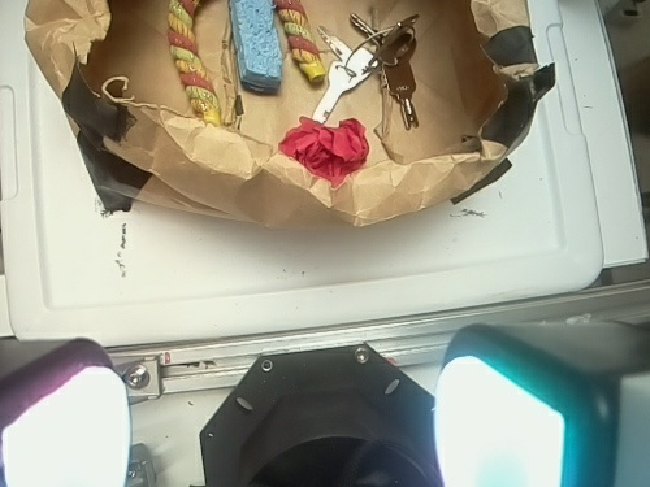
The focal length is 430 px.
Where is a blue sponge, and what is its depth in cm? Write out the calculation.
Pixel: (258, 52)
Endpoints: (235, 42), (277, 35)
Size in pixels = sqrt((277 - 235)**2 + (42 - 35)**2) = 43 px
True size ~ 2.8 cm
Depth = focal length * true size / size in pixels = 430 * 2.8 / 43 = 28.0 cm
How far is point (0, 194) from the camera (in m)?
0.300
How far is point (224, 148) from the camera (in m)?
0.180
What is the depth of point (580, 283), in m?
0.285
